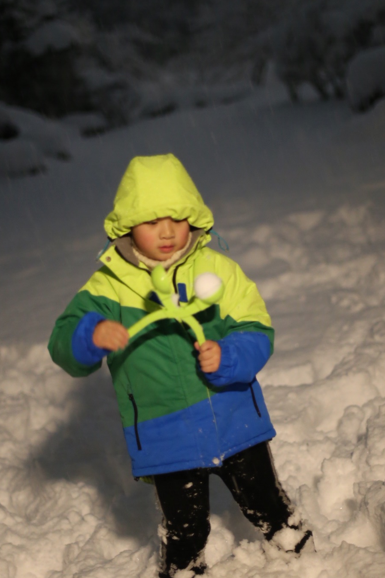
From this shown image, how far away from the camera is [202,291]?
1.69 m

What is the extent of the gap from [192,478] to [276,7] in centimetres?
2272

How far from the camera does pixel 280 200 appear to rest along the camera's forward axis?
6.45m

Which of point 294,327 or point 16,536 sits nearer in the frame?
point 16,536

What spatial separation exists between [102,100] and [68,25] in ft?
6.04

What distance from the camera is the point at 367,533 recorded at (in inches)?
86.7

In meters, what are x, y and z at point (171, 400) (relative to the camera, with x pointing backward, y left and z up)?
(-1.88, 0.06, -0.30)

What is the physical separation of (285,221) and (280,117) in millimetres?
8375

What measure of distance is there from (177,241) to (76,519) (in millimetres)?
1300

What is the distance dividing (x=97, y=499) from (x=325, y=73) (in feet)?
39.4

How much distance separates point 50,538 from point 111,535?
0.22 m

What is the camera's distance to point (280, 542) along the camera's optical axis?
203cm

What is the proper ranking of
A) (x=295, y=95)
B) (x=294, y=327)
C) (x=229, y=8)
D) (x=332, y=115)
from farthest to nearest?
1. (x=229, y=8)
2. (x=295, y=95)
3. (x=332, y=115)
4. (x=294, y=327)

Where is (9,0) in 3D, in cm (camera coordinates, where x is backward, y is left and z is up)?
(-1576, 411, 647)

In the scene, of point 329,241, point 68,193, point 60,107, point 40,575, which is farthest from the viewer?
point 60,107

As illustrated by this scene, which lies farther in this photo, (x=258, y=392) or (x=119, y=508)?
(x=119, y=508)

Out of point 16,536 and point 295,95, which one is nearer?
point 16,536

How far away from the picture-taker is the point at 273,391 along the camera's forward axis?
3163mm

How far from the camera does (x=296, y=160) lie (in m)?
8.67

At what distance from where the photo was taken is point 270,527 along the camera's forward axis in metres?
2.03

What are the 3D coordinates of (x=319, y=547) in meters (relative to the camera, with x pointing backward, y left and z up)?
(-2.20, -0.40, -0.82)

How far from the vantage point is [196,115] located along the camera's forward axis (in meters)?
16.7

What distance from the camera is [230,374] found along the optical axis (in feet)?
5.82
